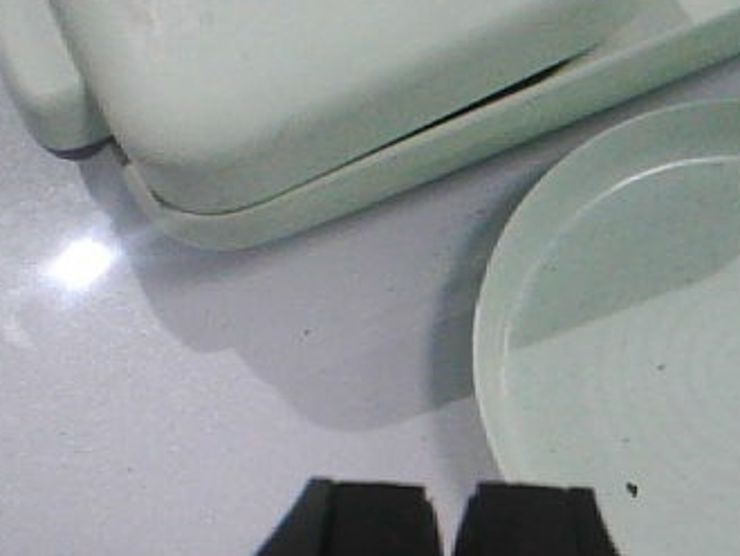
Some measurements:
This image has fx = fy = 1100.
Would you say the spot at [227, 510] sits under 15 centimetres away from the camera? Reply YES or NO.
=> NO.
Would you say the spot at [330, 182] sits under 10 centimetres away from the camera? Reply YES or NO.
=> NO.
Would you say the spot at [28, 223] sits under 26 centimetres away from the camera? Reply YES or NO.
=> NO.
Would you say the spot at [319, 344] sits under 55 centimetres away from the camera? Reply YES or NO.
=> YES.
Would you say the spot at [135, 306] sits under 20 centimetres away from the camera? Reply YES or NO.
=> NO.
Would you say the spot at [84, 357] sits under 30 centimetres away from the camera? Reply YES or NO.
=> NO.
